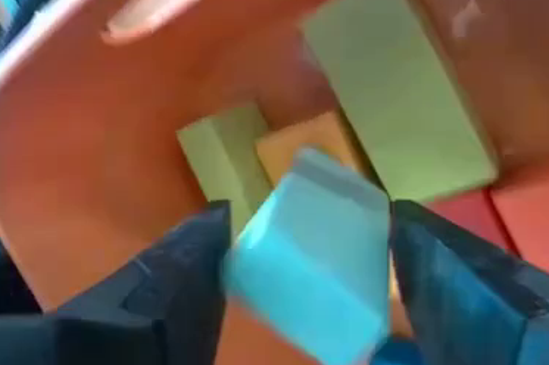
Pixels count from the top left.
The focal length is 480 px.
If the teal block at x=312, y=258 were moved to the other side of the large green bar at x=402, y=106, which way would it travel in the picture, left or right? Right
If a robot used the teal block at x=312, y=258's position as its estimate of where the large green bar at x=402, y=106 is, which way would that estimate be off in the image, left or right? Left
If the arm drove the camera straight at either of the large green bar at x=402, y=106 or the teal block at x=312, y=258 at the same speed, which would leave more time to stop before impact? The large green bar
